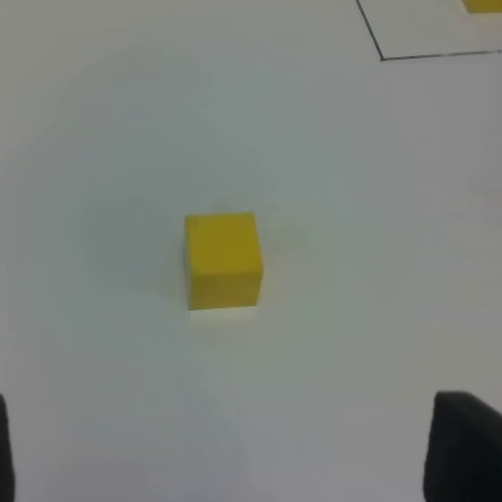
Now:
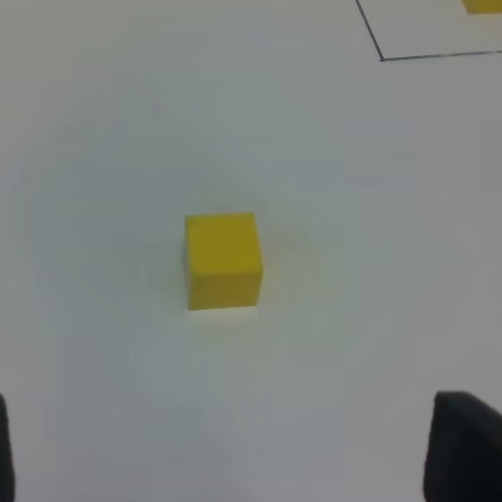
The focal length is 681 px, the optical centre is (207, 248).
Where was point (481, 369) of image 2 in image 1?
[480, 370]
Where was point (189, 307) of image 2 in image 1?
[189, 307]
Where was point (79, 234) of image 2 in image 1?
[78, 233]
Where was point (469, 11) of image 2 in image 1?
[469, 11]
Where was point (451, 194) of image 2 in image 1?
[451, 194]
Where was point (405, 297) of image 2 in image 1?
[405, 297]
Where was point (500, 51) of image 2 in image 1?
[499, 51]
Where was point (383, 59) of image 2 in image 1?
[382, 58]
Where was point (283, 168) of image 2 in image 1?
[282, 167]
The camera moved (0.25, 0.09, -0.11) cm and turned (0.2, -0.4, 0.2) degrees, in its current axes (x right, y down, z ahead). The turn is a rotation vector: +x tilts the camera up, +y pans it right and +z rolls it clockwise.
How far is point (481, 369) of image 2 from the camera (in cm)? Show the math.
Match in image 1: (480, 370)
Lens distortion: small
Corrected for the turn = (480, 370) rotated by (-0.2, 0.4, -0.2) degrees = (486, 372)
Disparity in x = 486 - 481 = 5 px, too small to triangulate
Depth by eye ≈ 37.2 cm
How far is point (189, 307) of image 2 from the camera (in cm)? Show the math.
Match in image 1: (189, 307)
Lens distortion: small
Corrected for the turn = (189, 307) rotated by (-0.2, 0.4, -0.2) degrees = (194, 309)
Disparity in x = 194 - 189 = 5 px, too small to triangulate
Depth by eye ≈ 38.1 cm
